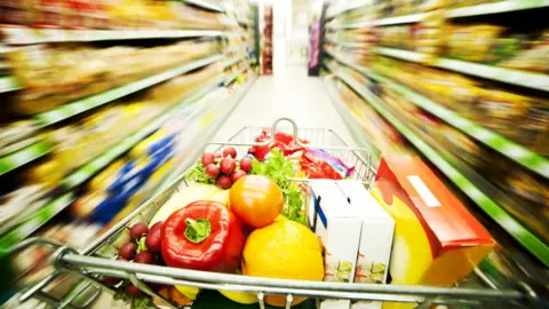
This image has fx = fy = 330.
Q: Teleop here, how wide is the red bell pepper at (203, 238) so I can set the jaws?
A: approx. 9 cm
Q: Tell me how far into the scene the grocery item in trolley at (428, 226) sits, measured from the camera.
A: approx. 31 cm
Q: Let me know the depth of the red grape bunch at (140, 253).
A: approx. 38 cm
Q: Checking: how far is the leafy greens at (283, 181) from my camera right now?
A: approx. 47 cm
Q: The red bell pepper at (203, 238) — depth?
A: approx. 34 cm
